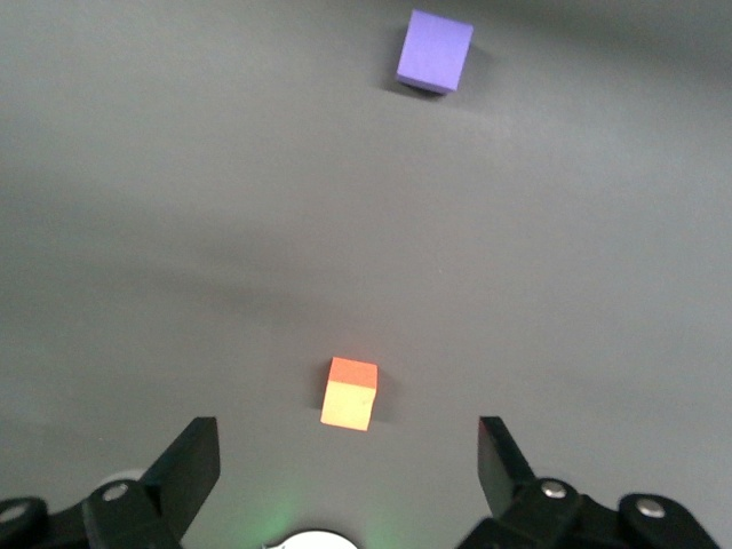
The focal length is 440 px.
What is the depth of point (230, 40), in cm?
48.6
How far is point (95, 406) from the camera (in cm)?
62.5
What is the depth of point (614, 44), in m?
0.480
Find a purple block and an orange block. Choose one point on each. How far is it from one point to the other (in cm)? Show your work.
Purple block: at (438, 40), depth ≈ 43.1 cm
Orange block: at (351, 380), depth ≈ 55.5 cm
Gap in the image plane ≈ 37.2 cm
Depth gap = 55.5 - 43.1 = 12.4 cm
Straight-line distance = sqrt(gap in the image plane^2 + depth gap^2) = sqrt(37.2^2 + 12.4^2) = 39.2 cm
